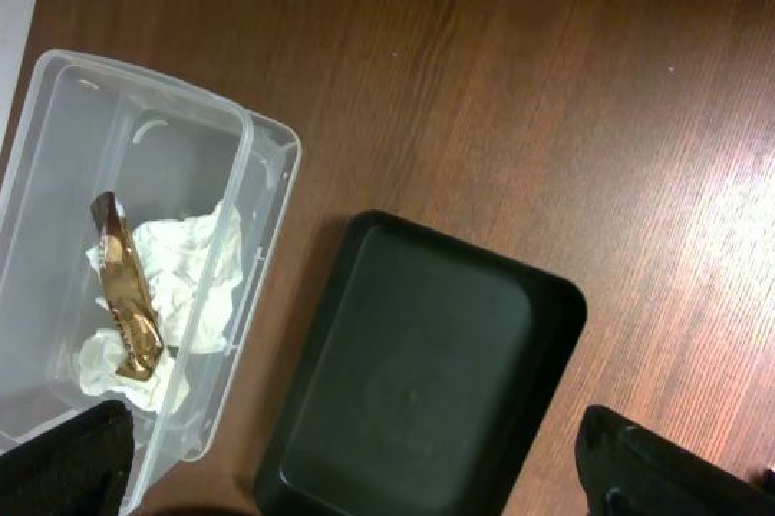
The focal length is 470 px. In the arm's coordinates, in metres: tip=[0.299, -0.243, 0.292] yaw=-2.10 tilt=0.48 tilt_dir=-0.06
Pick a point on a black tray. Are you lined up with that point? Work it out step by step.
Black tray: at (447, 327)
Where the gripper would land: (436, 296)
Error right in the picture ≈ 0.009 m
Error up in the picture ≈ -0.025 m
Picture right, in the arm's axes = (cos(yaw), sin(yaw)) = (cos(-2.10), sin(-2.10)) = (-0.505, -0.863)
Picture up, in the arm's axes = (-sin(yaw), cos(yaw)) = (0.863, -0.505)
Move = error right * picture right + error up * picture up = 0.009 * (-0.505, -0.863) + (-0.025) * (0.863, -0.505) = (-0.026, 0.005) m
Goal = tip + move = (0.299, -0.243) + (-0.026, 0.005) = (0.273, -0.238) m
Length of the move = sqrt((-0.026)^2 + 0.005^2) = 0.026 m
Lined up (within 0.02 m)? 0.026 >= 0.02, so no
